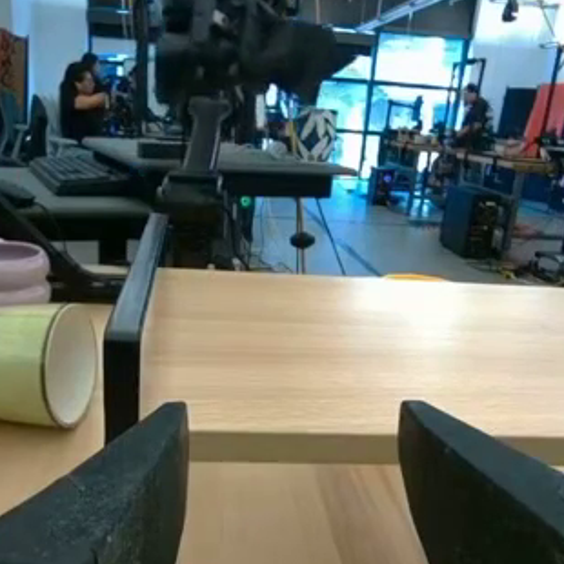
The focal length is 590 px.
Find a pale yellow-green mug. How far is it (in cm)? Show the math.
Position in the image: (0, 361)
Opposite edges: (0, 308), (0, 419)
Apparent size = 419 - 308 = 111 px
Real size ≈ 8.3 cm
Depth = focal length * real size / apparent size = 590 * 8.3 / 111 = 44.1 cm
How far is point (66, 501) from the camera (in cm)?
6.7
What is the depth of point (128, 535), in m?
0.07
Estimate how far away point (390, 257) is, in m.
3.40
